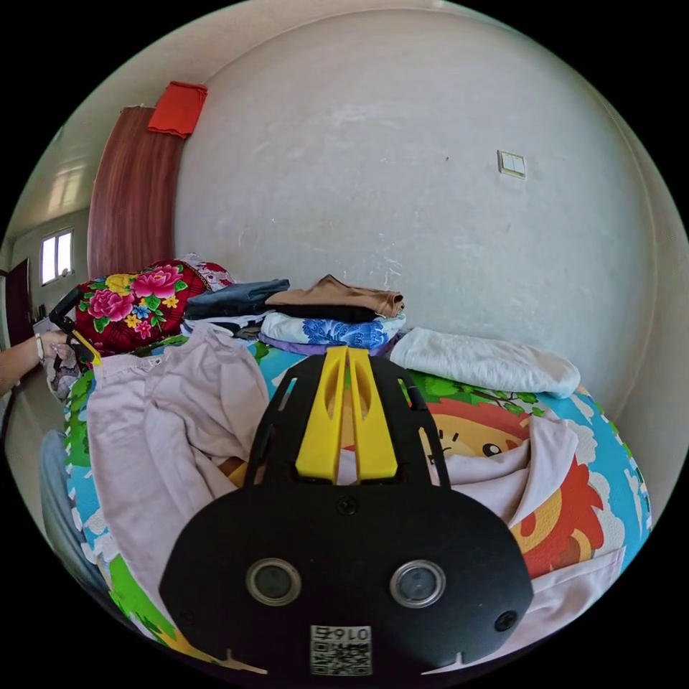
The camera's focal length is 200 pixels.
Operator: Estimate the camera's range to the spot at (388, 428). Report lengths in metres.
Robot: 0.073 m.
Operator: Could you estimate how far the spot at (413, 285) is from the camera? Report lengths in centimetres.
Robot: 79.6 cm.
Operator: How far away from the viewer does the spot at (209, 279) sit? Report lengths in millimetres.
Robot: 904 mm.
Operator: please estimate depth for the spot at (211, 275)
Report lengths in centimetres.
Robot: 92.3 cm.
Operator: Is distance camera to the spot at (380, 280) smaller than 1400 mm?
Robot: Yes.
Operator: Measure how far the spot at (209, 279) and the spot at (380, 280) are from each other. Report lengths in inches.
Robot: 35.3 in.
